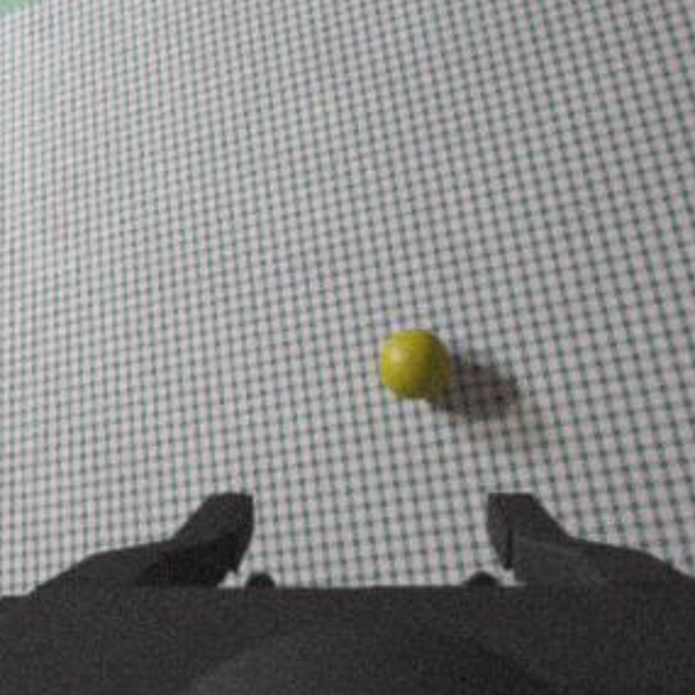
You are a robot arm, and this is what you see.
Work out how far left or right the ball is from the claw. Use metres. Leave out the unit. Positive means right.
0.023
In the wrist camera's image, what's the vertical gap between the ball and the gripper's pointing direction (metres)? Leave out the unit. Use signs: + is up.
0.005
Project the fingertip-to-ball vector onto the approach axis: how long is it (metres)? Leave out the unit.
0.163
